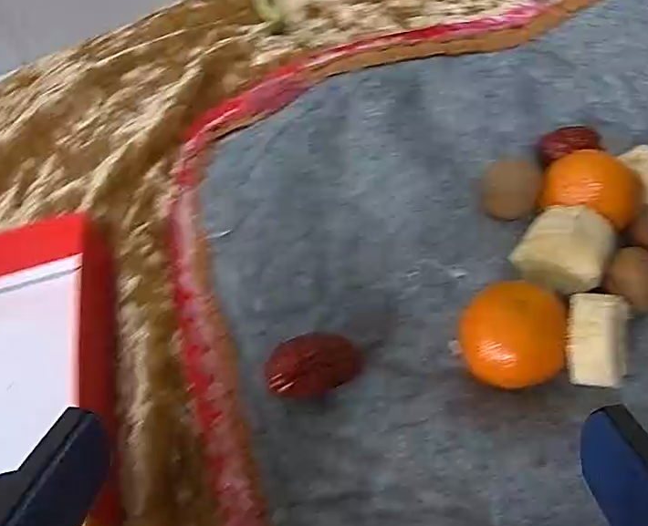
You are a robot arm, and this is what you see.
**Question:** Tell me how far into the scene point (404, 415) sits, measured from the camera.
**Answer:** Approximately 17 cm

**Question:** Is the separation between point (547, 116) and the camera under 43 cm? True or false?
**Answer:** True

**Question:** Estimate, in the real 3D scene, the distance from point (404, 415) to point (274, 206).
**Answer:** Approximately 9 cm

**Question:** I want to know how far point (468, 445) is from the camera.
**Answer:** Approximately 16 cm

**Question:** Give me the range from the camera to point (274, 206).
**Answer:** Approximately 20 cm

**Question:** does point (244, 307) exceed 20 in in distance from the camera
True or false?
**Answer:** False

